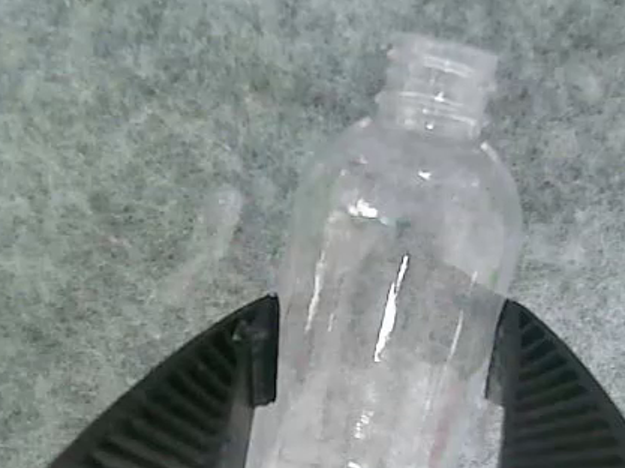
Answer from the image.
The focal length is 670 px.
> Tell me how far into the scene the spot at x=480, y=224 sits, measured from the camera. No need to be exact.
14 centimeters.
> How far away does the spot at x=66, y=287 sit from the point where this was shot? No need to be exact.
15 centimeters.
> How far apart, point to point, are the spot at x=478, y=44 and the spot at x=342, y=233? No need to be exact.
5 centimeters.
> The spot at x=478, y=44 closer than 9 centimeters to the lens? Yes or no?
No.
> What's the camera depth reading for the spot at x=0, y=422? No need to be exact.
16 centimeters.
